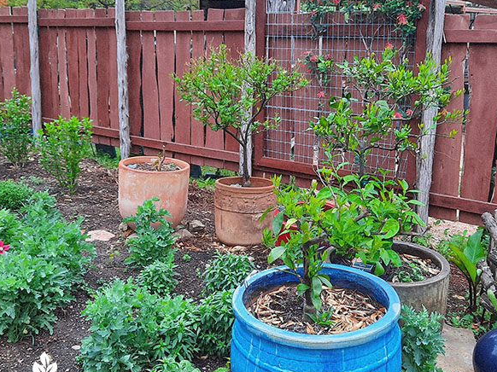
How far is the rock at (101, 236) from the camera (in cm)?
424.6
